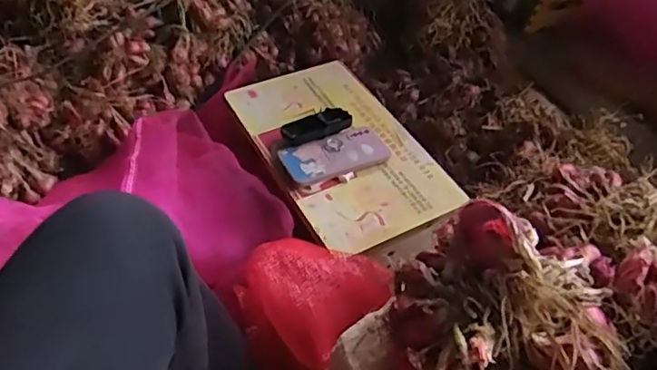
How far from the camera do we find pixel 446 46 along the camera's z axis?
1264mm

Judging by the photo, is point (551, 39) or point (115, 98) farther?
point (551, 39)

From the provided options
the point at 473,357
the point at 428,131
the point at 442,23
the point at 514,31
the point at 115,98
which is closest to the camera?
the point at 473,357

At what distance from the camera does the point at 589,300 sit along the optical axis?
0.463m

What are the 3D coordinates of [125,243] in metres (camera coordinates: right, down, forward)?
(-0.138, 0.040, 0.397)

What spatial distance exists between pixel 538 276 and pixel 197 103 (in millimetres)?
746

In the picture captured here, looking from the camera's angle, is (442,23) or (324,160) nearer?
(324,160)

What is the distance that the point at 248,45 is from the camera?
3.631 feet

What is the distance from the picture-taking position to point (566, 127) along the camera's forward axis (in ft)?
3.500

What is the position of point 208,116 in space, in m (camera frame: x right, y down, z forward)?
(-0.201, -0.115, 0.976)

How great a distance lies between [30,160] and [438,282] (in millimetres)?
730

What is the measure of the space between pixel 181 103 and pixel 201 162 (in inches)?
8.93

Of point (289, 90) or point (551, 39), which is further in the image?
point (551, 39)

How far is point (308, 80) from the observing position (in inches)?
40.75

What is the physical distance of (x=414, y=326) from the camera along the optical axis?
20.03 inches

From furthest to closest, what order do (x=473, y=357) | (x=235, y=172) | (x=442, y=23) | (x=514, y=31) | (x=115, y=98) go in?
1. (x=514, y=31)
2. (x=442, y=23)
3. (x=115, y=98)
4. (x=235, y=172)
5. (x=473, y=357)

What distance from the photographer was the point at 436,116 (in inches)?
44.12

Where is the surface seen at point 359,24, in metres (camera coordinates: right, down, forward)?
(0.070, -0.361, 1.308)

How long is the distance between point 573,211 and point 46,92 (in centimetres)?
83.1

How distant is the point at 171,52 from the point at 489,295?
2.439 ft

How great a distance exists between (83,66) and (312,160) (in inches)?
16.78

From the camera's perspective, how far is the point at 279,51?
113.7 centimetres

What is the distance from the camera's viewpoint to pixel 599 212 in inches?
21.32
